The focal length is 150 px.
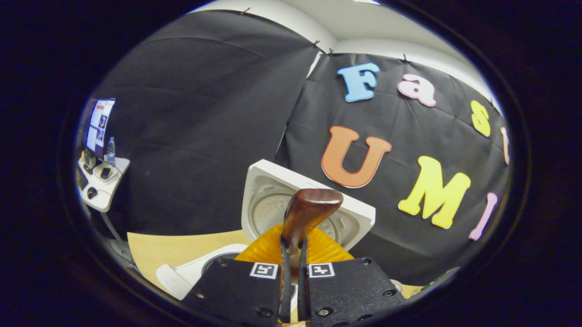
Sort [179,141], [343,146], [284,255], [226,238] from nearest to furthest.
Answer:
[284,255]
[226,238]
[343,146]
[179,141]

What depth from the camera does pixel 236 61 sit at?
665 millimetres

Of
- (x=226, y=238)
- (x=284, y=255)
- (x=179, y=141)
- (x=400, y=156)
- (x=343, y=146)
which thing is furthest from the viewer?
(x=179, y=141)

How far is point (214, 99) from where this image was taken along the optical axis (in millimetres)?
743

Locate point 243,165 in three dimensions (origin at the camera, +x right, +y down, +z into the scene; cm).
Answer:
(-25.9, -0.8, 76.0)

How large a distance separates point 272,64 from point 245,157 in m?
0.657

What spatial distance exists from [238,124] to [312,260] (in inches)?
31.46

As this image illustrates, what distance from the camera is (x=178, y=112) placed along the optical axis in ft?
2.170

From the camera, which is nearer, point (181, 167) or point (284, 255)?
point (284, 255)

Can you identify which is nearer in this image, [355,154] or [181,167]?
[355,154]

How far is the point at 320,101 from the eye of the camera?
2.392 feet

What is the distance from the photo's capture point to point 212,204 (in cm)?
83.1

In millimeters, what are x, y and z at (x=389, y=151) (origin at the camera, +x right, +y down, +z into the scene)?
(438, -78, 547)

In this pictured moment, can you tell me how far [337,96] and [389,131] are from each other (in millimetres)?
349

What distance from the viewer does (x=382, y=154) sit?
0.563 metres

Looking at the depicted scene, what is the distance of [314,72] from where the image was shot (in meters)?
0.741

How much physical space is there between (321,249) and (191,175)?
1.008 metres

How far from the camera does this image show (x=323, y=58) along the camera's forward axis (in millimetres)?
721

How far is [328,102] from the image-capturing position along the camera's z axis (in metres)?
0.713

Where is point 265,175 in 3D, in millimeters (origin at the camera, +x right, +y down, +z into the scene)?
(-38, 16, 214)

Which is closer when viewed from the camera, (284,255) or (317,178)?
(284,255)

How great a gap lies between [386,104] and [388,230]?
2.216 feet

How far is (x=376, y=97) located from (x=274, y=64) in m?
0.622
